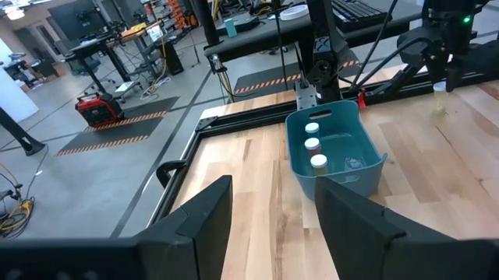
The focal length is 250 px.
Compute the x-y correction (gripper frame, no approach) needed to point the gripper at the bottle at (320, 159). right 10.5 centimetres and down 11.8 centimetres
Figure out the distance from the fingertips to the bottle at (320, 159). about 33.7 centimetres
